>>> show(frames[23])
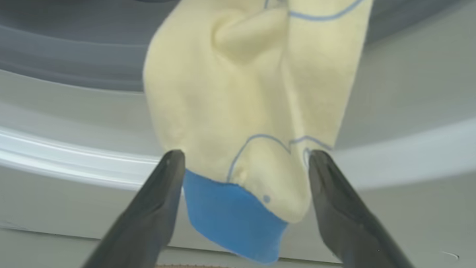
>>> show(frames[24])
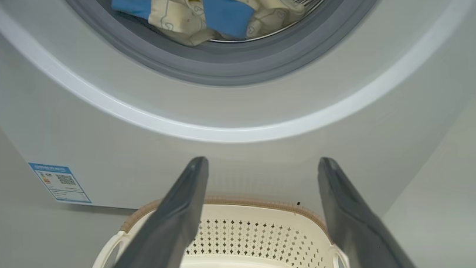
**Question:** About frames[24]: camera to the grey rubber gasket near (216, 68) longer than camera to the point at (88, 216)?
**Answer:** No

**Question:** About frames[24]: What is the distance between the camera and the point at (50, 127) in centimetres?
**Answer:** The point at (50, 127) sits about 38.2 cm away.

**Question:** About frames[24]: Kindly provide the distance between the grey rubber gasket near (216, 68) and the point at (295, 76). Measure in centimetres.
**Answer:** ~8.9 cm

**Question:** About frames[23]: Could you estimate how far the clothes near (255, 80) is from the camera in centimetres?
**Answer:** The depth is 10.7 cm.

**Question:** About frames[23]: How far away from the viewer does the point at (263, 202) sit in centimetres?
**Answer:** The point at (263, 202) sits about 11.6 cm away.

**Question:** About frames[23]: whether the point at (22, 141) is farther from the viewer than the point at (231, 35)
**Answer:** Yes

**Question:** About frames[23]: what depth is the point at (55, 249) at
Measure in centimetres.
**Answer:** Somewhere near 40.2 cm.

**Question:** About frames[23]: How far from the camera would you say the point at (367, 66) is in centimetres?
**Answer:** Approximately 12.0 cm.

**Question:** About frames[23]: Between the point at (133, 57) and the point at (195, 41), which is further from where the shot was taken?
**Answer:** Farther: the point at (133, 57)

